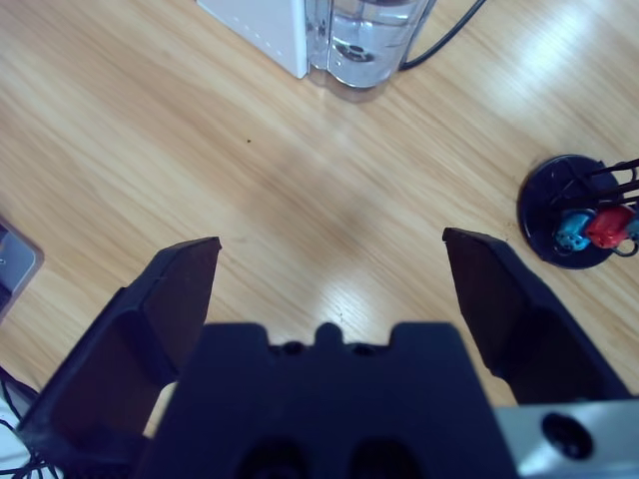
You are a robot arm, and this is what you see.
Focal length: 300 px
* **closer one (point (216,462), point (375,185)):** point (216,462)
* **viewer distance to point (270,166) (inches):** 11
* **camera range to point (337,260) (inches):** 11
